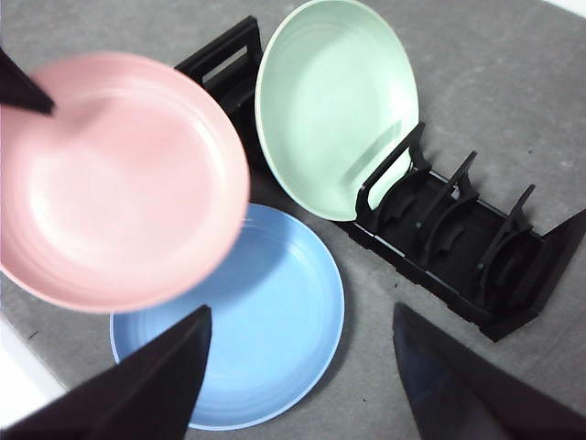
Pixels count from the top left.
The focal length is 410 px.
1. Camera-to-pixel (402, 29) range? Roughly is fine.
23 inches
2. depth of pixel (269, 70)
Roughly is fine.
13 inches
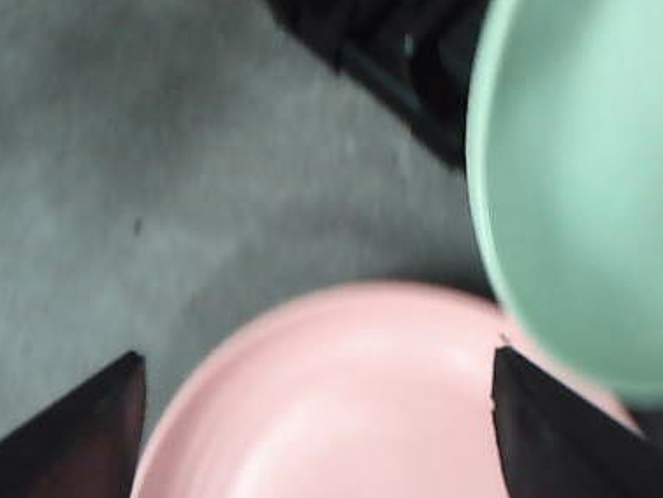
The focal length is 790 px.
3. Camera-to-pixel (655, 222) range? Roughly is fine.
11 inches
4. depth of pixel (356, 69)
Roughly is fine.
13 inches
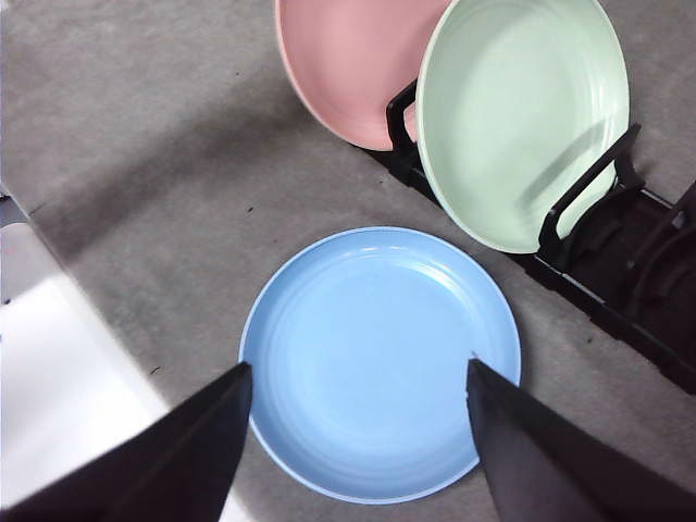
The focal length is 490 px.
5. Camera-to-pixel (342, 86) range? Roughly is fine.
16 inches
6. depth of pixel (476, 377)
Roughly is fine.
4 inches
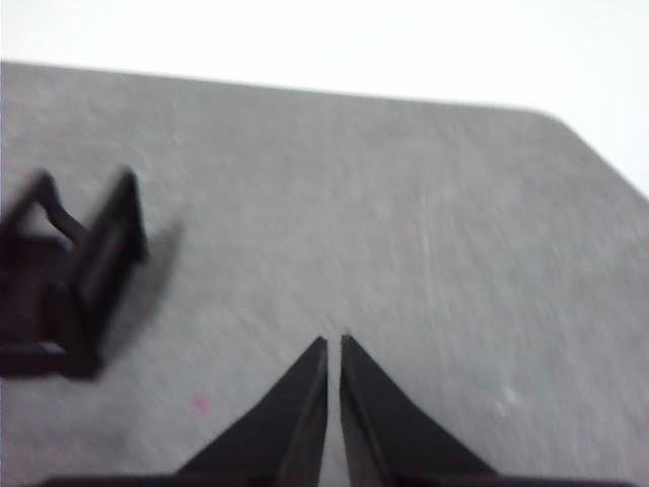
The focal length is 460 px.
7. Camera-to-pixel (458, 187) range? Roughly is fine.
20 inches
8. depth of pixel (590, 63)
Roughly is fine.
27 inches
